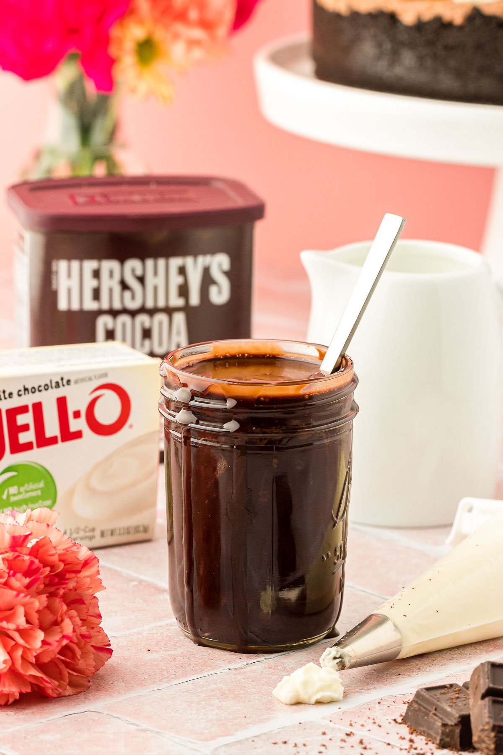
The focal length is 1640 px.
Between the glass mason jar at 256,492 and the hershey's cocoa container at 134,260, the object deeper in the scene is the hershey's cocoa container.
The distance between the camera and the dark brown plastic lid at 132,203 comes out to 78.4 cm.
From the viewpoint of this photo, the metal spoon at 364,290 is 60.3 cm away.
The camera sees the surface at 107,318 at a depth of 76.8 cm.
